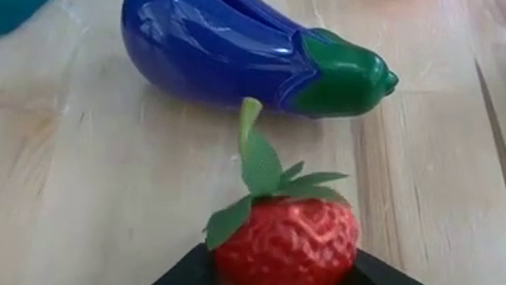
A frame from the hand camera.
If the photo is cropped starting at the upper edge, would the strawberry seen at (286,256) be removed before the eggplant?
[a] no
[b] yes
a
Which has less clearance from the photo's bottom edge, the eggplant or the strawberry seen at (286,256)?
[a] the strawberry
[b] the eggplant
a
